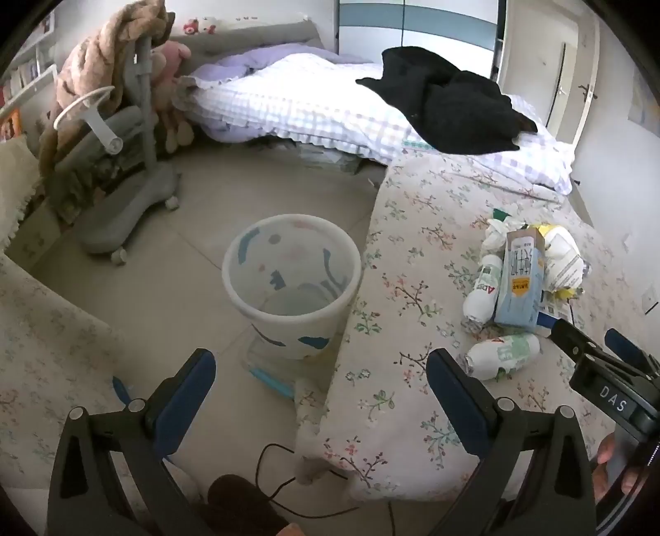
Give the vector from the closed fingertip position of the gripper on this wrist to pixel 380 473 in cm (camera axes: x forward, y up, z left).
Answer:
(3.4, -13.2, -4.9)

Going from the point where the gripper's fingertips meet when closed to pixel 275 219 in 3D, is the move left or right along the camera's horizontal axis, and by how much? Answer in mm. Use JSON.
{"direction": "left", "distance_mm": 71}

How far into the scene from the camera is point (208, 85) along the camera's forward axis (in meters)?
0.825

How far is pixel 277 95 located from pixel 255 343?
2.526 ft

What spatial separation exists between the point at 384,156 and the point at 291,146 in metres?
0.635

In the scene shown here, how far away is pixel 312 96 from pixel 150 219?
0.780 m

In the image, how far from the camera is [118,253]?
0.678m

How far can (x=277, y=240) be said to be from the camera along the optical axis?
0.395 metres

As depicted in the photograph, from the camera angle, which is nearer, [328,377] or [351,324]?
[351,324]

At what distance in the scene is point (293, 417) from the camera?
0.459 metres

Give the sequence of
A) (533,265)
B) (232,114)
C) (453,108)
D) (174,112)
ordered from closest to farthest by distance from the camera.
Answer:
(533,265)
(453,108)
(232,114)
(174,112)

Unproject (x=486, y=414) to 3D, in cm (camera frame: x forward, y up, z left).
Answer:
(5.8, -4.3, -5.1)

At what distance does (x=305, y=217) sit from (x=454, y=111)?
1.383 feet

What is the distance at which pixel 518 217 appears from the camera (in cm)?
37.1

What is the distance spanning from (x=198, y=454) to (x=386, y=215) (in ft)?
1.946

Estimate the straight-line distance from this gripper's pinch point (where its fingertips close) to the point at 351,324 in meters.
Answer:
0.138

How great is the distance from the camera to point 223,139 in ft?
3.382

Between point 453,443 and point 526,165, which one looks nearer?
point 453,443

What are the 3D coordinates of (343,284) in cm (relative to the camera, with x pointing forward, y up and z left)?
(39.6, -1.0, -3.2)

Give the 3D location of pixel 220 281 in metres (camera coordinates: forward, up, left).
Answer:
(0.667, -0.010, 0.285)

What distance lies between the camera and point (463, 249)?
1.047 ft

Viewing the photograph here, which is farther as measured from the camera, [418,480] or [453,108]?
[453,108]

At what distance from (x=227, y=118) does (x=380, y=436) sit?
115.8 cm

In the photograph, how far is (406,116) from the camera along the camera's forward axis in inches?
18.91

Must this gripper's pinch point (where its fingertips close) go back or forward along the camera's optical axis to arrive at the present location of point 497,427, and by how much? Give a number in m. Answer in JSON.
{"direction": "back", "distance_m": 0.077}

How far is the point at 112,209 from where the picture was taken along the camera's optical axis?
29.52 inches

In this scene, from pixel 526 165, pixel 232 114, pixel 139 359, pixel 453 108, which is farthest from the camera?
pixel 232 114
